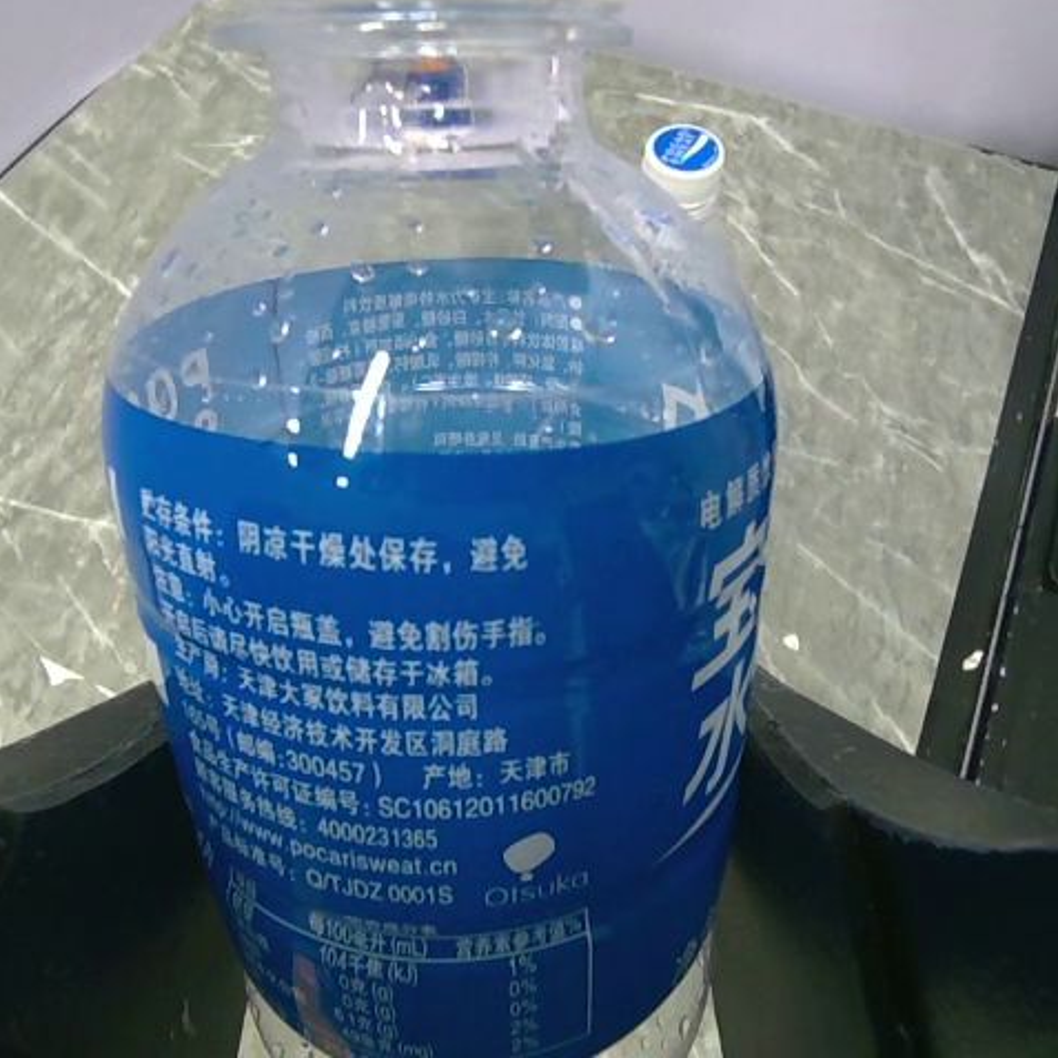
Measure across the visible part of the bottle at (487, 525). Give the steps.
Physical span ≈ 5.8 cm
Endpoints: (120, 525), (766, 525)
Apparent span = 766 − 120 = 646 px
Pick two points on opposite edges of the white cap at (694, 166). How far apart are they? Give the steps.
Physical span ≈ 3.2 cm
Endpoints: (656, 133), (720, 188)
Apparent span = √((720 − 656)² + (188 − 133)²) = 84 px
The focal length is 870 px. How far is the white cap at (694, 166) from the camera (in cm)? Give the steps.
Depth = focal length × physical span ÷ apparent span = 870 × 3.2 ÷ 84 = 33.1 cm
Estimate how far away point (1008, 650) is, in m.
0.448
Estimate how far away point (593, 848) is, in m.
0.079
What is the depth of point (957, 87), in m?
0.647
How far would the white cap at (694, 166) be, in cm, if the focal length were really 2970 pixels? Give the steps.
Depth = focal length × physical span ÷ apparent span = 2970 × 3.2 ÷ 84 = 113.1 cm
